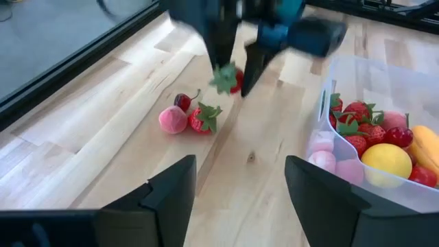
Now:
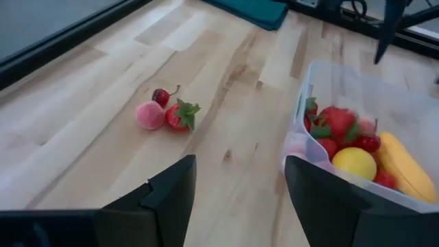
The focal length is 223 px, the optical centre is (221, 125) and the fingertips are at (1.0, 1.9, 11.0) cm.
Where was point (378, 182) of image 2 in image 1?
[415, 180]
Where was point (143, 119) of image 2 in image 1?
[166, 123]
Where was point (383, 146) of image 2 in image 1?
[417, 140]
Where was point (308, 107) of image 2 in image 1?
[332, 104]
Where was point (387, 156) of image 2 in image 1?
[423, 151]
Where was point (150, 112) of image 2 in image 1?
[173, 117]
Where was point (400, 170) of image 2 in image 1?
[437, 165]
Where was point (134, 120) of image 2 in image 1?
[158, 125]
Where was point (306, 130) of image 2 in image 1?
[332, 128]
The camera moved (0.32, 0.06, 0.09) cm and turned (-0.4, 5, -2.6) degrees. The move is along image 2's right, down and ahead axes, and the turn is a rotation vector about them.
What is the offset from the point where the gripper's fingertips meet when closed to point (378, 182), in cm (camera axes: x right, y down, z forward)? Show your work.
In image 1: (415, 180)
Lens distortion: small
Corrected for the turn = (415, 180) rotated by (0.4, -5, 2.6) degrees = (380, 182)
Shift in x = 380 - 378 = 2 px, too small to triangulate
Estimated depth ≈ 24.5 cm
Right of the camera ≈ 17.5 cm
Down from the camera ≈ 6.4 cm
Offset = (right, down, depth) - fingertips = (17.5, 6.4, 24.5) - (1.0, 1.9, 11.0) = (16.5, 4.5, 13.5) cm
Would the fingertips close on that exact spot? no
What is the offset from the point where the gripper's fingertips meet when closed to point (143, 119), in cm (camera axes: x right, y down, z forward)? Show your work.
In image 1: (166, 123)
Lens distortion: small
Corrected for the turn = (166, 123) rotated by (0.4, -5, 2.6) degrees = (145, 118)
Shift in x = 145 - 143 = 2 px, too small to triangulate
Estimated depth ≈ 25.3 cm
Right of the camera = (x - centre x) · depth / focal length = (143 - 221) · 25.3 / 223 = -8.8 cm
Down from the camera = (y - centre y) · depth / focal length = (119 - 125) · 25.3 / 223 = -0.7 cm
Offset = (right, down, depth) - fingertips = (-8.8, -0.7, 25.3) - (1.0, 1.9, 11.0) = (-9.8, -2.6, 14.3) cm
Would the fingertips close on that exact spot? no
